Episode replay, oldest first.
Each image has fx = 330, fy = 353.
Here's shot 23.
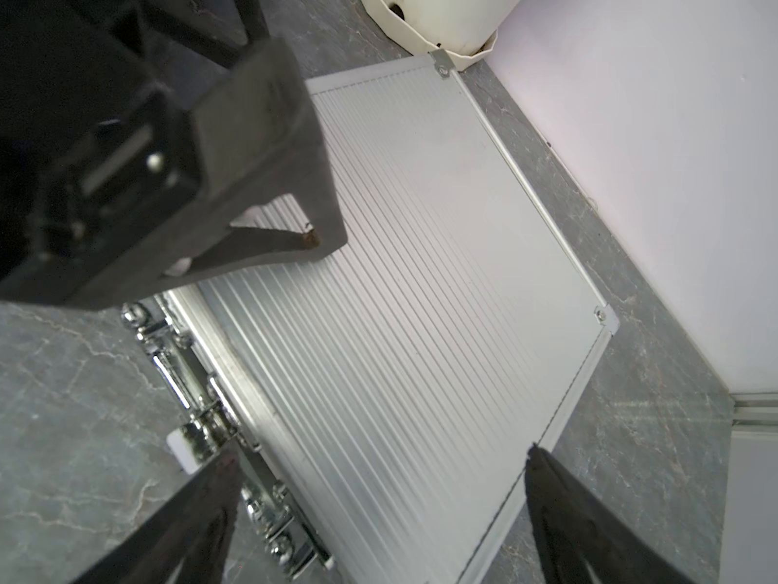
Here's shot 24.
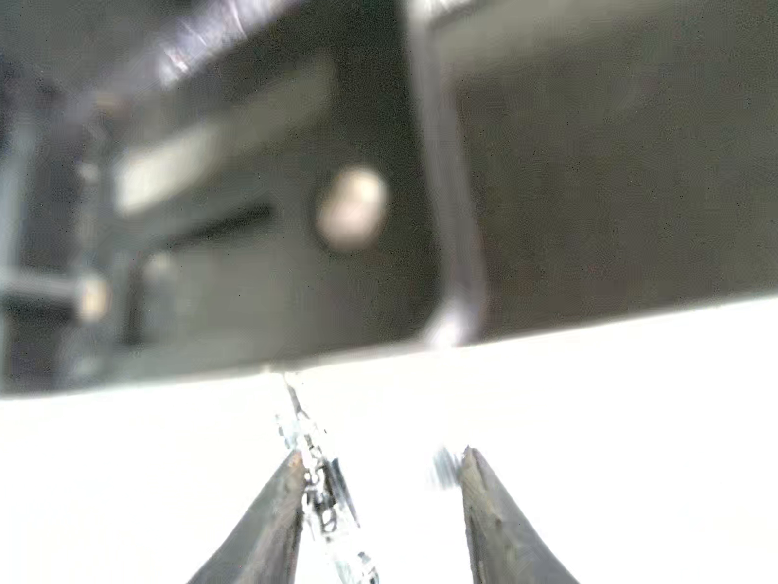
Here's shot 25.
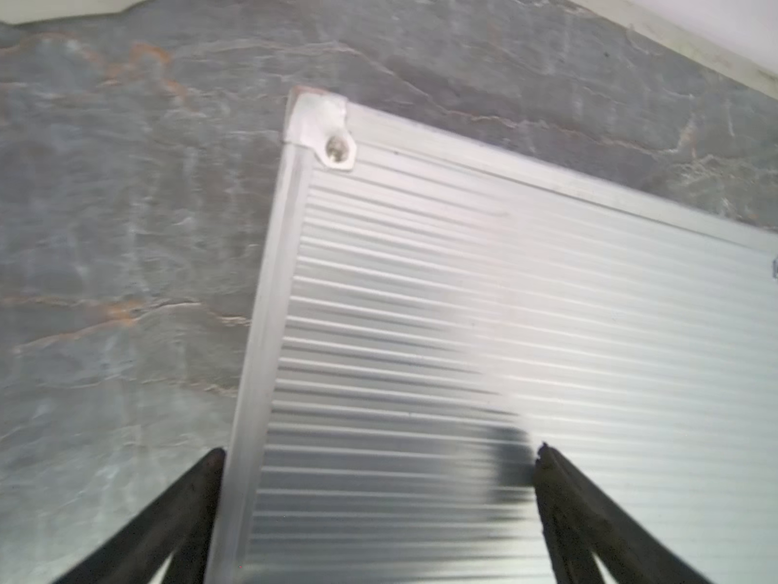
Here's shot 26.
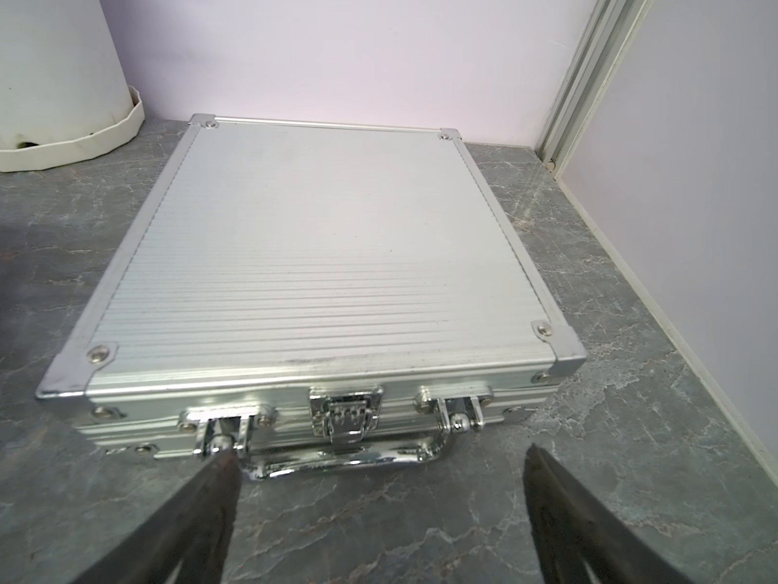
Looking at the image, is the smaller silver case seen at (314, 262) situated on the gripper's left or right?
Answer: left
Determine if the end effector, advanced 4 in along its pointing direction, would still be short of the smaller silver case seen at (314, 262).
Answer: no
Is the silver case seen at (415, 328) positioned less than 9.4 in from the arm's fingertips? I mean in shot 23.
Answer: yes
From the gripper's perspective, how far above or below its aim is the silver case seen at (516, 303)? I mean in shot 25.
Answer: up 1.7 in
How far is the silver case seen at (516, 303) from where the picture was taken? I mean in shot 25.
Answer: approx. 3.7 in
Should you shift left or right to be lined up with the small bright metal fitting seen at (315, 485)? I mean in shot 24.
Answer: left
